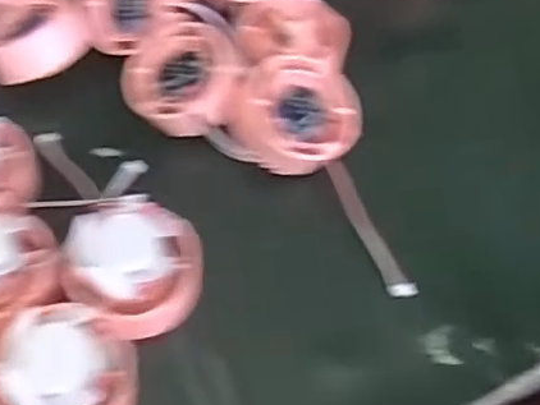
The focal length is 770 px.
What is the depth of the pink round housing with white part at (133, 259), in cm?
32.9
